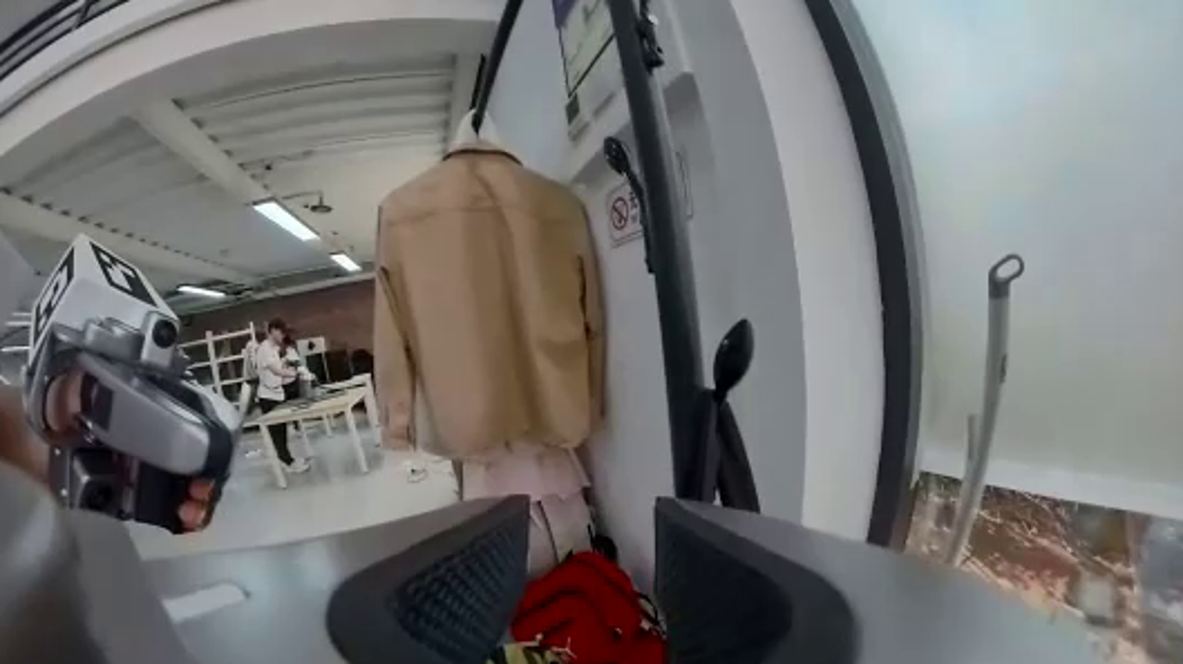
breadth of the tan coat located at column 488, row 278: 0.519 metres.
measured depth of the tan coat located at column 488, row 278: 0.767 metres.
